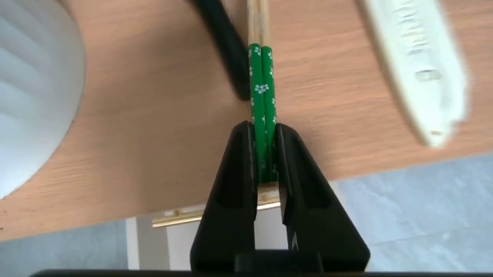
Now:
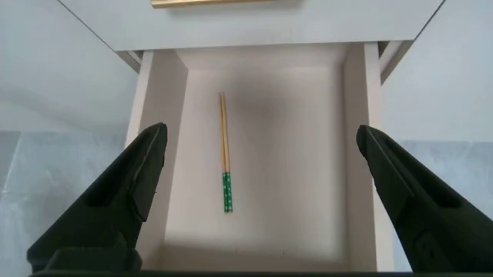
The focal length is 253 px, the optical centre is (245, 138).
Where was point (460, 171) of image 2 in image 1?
[408, 188]
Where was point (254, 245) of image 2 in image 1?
out of view
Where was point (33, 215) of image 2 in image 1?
out of view
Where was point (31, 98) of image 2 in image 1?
out of view
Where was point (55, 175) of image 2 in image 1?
out of view
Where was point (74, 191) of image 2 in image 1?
out of view
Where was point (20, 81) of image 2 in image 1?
out of view
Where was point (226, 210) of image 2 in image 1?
out of view
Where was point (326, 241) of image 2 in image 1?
out of view
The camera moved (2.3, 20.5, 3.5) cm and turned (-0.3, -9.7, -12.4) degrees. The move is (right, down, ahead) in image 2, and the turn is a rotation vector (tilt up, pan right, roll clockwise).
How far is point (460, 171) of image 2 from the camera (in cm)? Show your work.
In image 1: (408, 188)
Lens distortion: small
Corrected for the turn = (408, 188) rotated by (0.3, 9.7, 12.4) degrees = (459, 237)
Disparity in y = 237 − 171 = 66 px
Pixels from centre = 237 − 138 = 99 px
Depth = (focal length × move down − pixels from centre × move ahead) ÷ disparity = (253 × 20.5 − 99 × 3.5) ÷ 66 = (5186.5 − 346.5) ÷ 66 = 4840 ÷ 66 = 73.3 cm
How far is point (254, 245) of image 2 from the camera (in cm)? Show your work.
In image 1: out of view, so can't triangulate
Depth ≈ 43.4 cm
